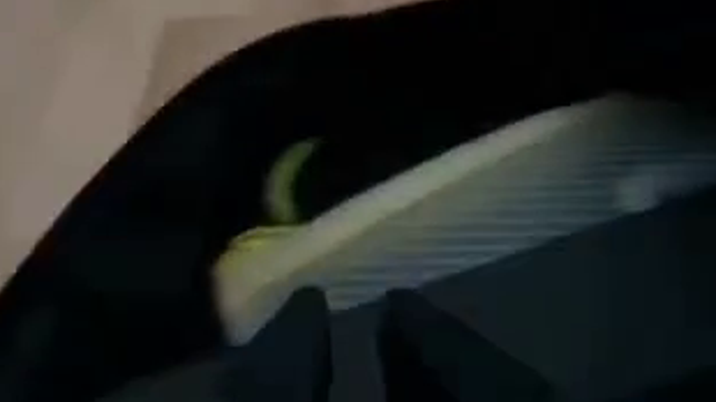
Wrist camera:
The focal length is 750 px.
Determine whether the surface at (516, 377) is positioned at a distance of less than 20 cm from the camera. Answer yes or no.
yes

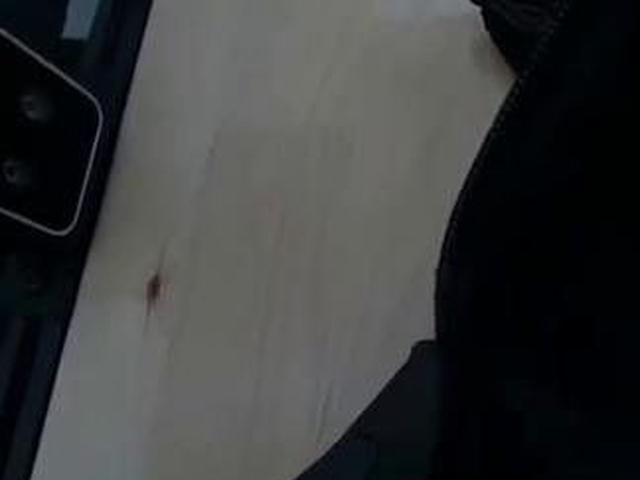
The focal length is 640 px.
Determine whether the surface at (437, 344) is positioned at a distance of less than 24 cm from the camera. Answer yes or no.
yes

